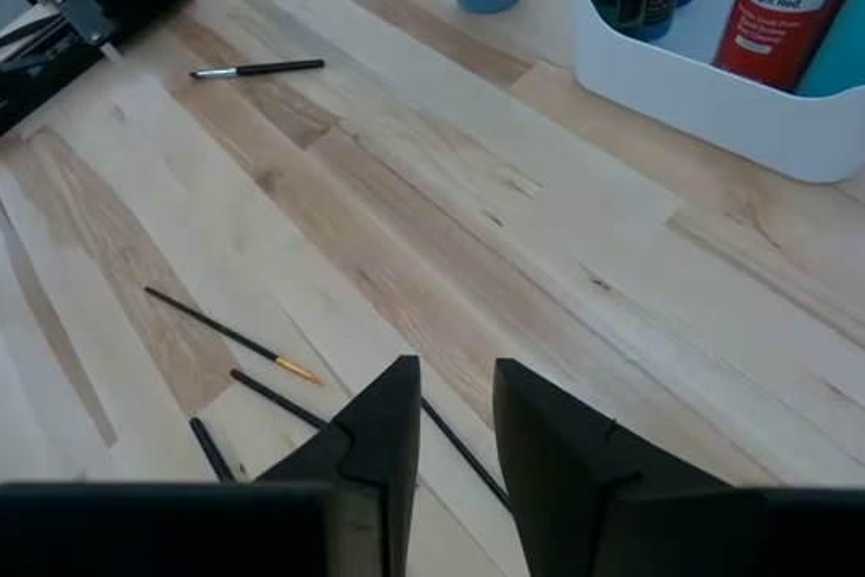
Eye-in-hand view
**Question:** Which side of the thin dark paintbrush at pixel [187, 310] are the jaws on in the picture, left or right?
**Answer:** right

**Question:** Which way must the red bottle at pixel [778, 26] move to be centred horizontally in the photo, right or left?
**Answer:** left

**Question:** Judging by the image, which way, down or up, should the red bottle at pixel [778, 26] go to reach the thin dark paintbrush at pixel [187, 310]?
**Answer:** down

